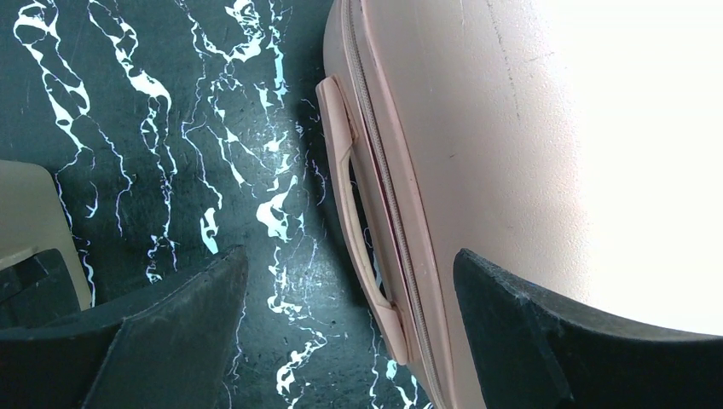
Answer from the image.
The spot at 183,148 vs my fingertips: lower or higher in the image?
higher

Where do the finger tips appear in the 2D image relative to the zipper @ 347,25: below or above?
below

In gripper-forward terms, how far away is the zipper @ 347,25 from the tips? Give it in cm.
13.0 cm

